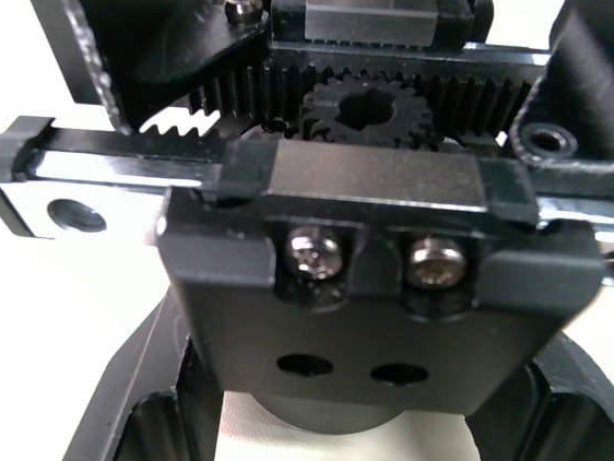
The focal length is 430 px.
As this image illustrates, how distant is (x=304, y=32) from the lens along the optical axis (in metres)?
0.064

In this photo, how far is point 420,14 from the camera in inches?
2.46

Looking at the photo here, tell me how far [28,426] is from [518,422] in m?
0.093

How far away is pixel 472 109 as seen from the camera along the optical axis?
0.062 m

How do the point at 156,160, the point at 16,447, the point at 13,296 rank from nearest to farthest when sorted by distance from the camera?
the point at 156,160 → the point at 16,447 → the point at 13,296

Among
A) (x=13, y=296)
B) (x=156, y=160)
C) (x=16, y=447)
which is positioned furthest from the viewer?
(x=13, y=296)

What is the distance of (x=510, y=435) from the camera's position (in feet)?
0.211

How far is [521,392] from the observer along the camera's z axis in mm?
62

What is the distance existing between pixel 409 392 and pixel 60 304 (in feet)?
0.296

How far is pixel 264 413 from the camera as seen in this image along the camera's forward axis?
3.55 inches

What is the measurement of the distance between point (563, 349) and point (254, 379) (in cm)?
4.7

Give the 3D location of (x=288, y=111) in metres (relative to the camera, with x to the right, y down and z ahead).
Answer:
(-0.003, -0.018, 0.068)

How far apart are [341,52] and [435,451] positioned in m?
0.077

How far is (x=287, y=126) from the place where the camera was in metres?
0.069

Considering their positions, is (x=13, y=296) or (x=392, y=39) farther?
(x=13, y=296)

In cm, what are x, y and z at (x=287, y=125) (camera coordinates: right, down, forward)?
(-0.3, -1.7, 6.9)

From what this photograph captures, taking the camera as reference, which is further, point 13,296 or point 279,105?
point 13,296

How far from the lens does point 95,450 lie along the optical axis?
0.168 feet

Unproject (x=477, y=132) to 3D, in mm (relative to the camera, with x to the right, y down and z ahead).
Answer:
(25, -15, 65)

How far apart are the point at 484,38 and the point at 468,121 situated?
12 mm

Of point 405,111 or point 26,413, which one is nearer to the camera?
point 405,111

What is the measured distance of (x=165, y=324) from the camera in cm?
6.6
